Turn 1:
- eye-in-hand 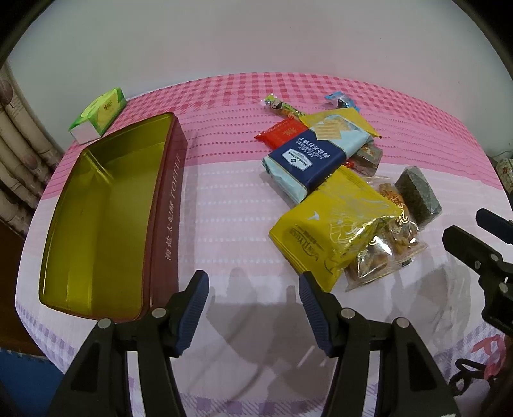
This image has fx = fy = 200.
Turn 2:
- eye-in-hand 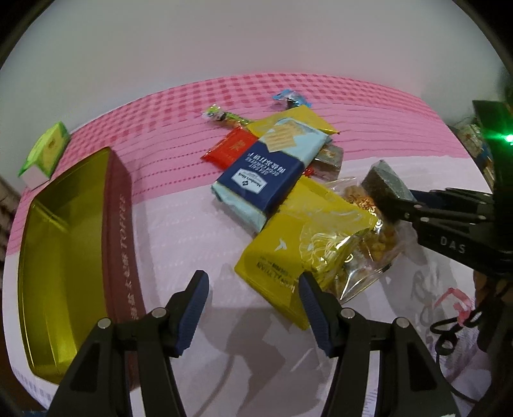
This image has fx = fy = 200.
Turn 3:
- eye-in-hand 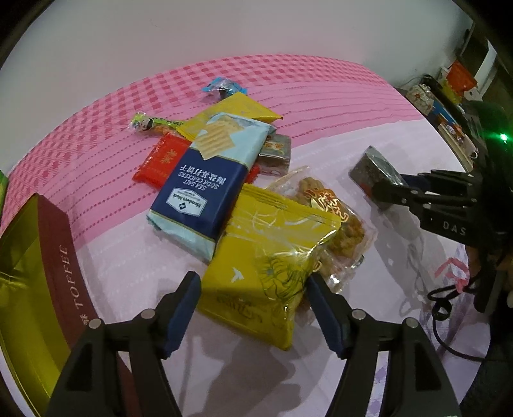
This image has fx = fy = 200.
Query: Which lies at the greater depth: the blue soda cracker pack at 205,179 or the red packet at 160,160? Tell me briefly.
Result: The red packet, it's more distant.
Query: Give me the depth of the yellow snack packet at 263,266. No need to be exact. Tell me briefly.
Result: The depth is 12 centimetres.
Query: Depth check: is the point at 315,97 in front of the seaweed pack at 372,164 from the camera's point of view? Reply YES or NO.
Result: NO
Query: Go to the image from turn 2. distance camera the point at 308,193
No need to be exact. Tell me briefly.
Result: Somewhere near 15 centimetres.
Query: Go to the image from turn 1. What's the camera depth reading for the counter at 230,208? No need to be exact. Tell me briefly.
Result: I'd estimate 19 centimetres.
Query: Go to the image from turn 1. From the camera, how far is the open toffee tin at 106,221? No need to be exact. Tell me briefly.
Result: I'd estimate 20 centimetres.
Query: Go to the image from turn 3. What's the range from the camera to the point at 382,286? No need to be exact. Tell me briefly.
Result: Around 15 centimetres.
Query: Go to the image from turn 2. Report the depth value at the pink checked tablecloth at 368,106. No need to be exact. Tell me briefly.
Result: Around 28 centimetres.
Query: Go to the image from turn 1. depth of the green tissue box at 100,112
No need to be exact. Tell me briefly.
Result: Its depth is about 28 centimetres.
